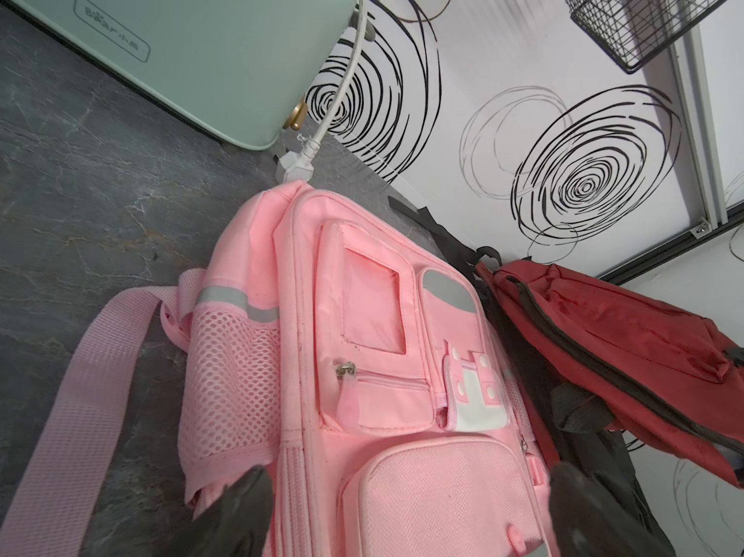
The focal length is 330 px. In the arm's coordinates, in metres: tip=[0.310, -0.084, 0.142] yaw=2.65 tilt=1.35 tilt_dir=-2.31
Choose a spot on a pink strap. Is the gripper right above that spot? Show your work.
Pink strap: at (38, 543)
Spot straight below the gripper: (208, 542)
Gap right in the image: about -0.063 m
Gap up in the image: about -0.008 m
Image right, in the arm's axes = (cos(yaw), sin(yaw)) = (cos(2.65), sin(2.65)) = (-0.882, 0.472)
Image up, in the arm's axes = (-sin(yaw), cos(yaw)) = (-0.472, -0.882)
Move = gap right * image right + gap up * image up = -0.063 * (-0.882, 0.472) + (-0.008) * (-0.472, -0.882) = (0.059, -0.023) m
Target = tip + move = (0.310, -0.084) + (0.059, -0.023) = (0.369, -0.107) m
Distance to move = sqrt(0.059^2 + (-0.023)^2) = 0.063 m
Lined up (within 0.02 m)? 0.063 >= 0.02, so no
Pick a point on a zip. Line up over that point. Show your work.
Zip: at (630, 386)
Spot straight below the gripper: (208, 542)
Gap right in the image: about 0.328 m
Gap up in the image: about 0.152 m
Image right, in the arm's axes = (cos(yaw), sin(yaw)) = (cos(2.65), sin(2.65)) = (-0.882, 0.472)
Image up, in the arm's axes = (-sin(yaw), cos(yaw)) = (-0.472, -0.882)
Move = gap right * image right + gap up * image up = 0.328 * (-0.882, 0.472) + 0.152 * (-0.472, -0.882) = (-0.361, 0.021) m
Target = tip + move = (0.310, -0.084) + (-0.361, 0.021) = (-0.051, -0.063) m
Distance to move = sqrt((-0.361)^2 + 0.021^2) = 0.362 m
Lined up to begin with (within 0.02 m)? 0.362 >= 0.02, so no
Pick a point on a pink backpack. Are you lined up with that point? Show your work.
Pink backpack: at (351, 382)
Spot straight below the gripper: (208, 542)
Gap right in the image: about 0.028 m
Gap up in the image: about 0.071 m
Image right, in the arm's axes = (cos(yaw), sin(yaw)) = (cos(2.65), sin(2.65)) = (-0.882, 0.472)
Image up, in the arm's axes = (-sin(yaw), cos(yaw)) = (-0.472, -0.882)
Move = gap right * image right + gap up * image up = 0.028 * (-0.882, 0.472) + 0.071 * (-0.472, -0.882) = (-0.058, -0.049) m
Target = tip + move = (0.310, -0.084) + (-0.058, -0.049) = (0.252, -0.133) m
Distance to move = sqrt((-0.058)^2 + (-0.049)^2) = 0.076 m
Lined up (within 0.02 m)? 0.076 >= 0.02, so no
